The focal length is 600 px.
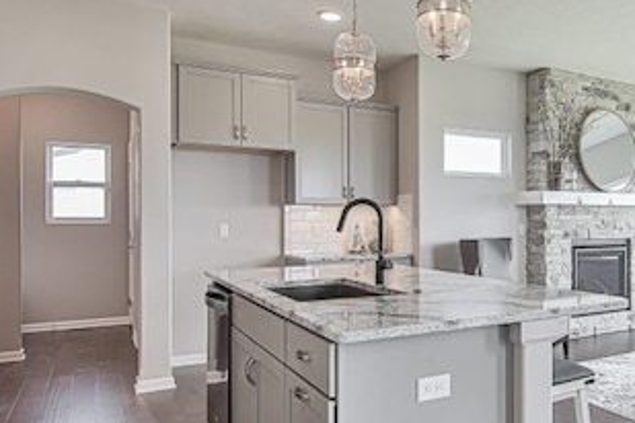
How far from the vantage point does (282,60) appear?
5915 mm

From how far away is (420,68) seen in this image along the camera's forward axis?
18.8 feet

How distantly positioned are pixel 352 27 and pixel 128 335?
430cm

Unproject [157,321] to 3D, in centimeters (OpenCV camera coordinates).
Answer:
(-114, 83, 472)

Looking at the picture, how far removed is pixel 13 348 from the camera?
5.93m

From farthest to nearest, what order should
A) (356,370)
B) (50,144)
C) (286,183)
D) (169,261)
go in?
(50,144)
(286,183)
(169,261)
(356,370)

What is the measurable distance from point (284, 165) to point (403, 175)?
1.15 metres

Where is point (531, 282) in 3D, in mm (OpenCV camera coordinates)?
(2303, 760, 6064)

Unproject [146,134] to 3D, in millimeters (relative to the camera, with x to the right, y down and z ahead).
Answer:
(-1183, -543, 4754)

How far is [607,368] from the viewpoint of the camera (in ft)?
15.1

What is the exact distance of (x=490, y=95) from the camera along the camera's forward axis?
6055mm

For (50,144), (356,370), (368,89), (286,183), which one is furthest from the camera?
(50,144)

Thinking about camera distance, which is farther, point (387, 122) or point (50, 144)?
point (50, 144)

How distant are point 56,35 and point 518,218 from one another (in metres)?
4.35

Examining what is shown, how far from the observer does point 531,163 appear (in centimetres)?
610

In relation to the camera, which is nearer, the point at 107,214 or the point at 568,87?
the point at 568,87

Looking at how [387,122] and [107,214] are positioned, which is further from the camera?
[107,214]

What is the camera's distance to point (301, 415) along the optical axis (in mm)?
1919

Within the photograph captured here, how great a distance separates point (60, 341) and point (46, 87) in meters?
3.29

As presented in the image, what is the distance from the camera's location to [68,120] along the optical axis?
7.74m

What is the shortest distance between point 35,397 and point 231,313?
2.43m

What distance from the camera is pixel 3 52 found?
14.8ft

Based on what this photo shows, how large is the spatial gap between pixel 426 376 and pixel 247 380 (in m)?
1.14
